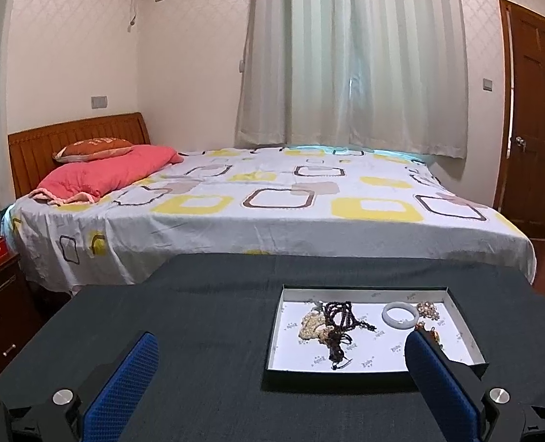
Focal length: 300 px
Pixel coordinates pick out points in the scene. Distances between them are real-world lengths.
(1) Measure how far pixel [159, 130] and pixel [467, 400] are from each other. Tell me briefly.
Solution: 257.3 cm
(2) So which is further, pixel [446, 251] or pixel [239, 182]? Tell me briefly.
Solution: Pixel [239, 182] is farther.
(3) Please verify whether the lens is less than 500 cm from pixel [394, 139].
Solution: Yes
